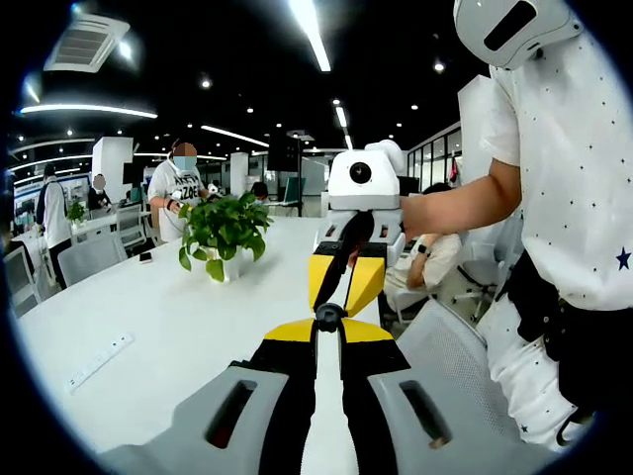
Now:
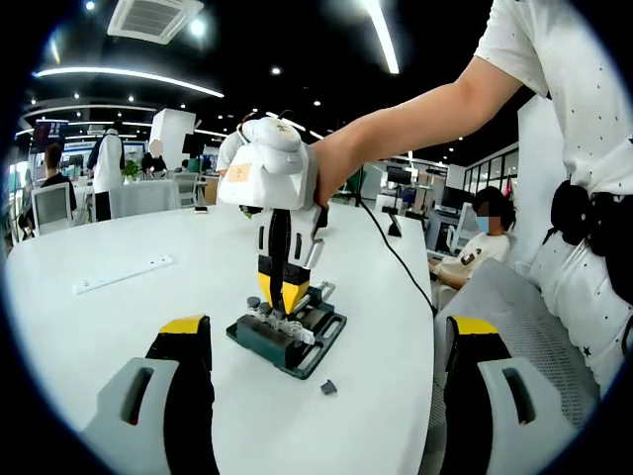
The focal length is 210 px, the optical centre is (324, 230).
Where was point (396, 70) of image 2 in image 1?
[327, 68]
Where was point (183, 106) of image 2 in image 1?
[120, 132]
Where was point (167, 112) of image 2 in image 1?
[105, 140]
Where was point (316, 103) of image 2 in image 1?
[250, 110]
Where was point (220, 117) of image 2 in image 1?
[156, 137]
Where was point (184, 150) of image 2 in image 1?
[125, 181]
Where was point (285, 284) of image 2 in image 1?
hidden
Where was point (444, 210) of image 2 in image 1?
hidden
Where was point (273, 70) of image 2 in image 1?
[203, 84]
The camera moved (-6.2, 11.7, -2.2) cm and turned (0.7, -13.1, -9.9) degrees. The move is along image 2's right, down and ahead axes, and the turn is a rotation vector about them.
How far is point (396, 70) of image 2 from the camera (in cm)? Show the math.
Match in image 1: (327, 68)
Lens distortion: too large to triangulate
Depth by eye ~ 191.7 cm
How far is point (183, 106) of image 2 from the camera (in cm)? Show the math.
Match in image 1: (120, 132)
Lens distortion: too large to triangulate
Depth by eye ~ 369.6 cm
